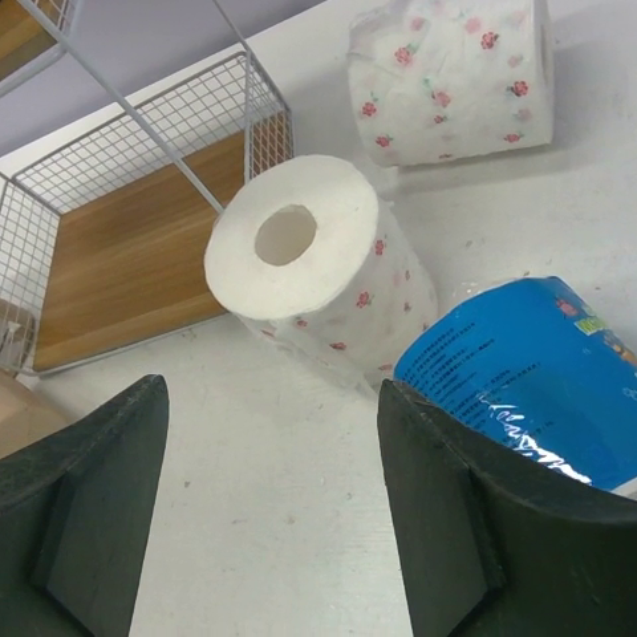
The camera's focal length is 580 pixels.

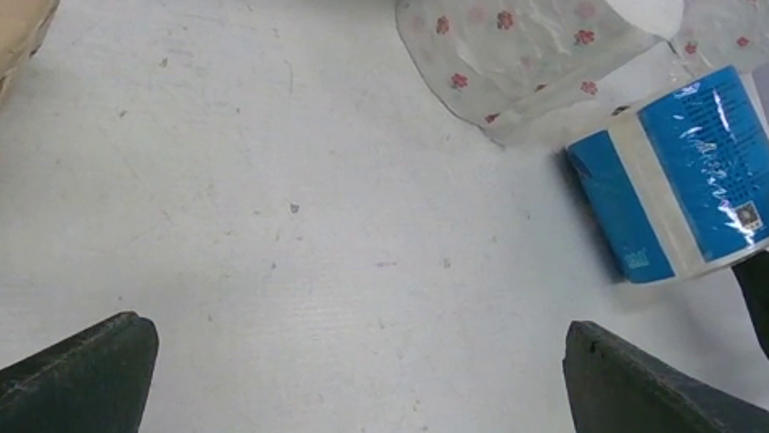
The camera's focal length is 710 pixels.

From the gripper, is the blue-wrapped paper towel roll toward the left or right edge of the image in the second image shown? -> Right
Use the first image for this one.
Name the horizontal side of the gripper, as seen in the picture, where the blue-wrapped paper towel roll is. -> Right
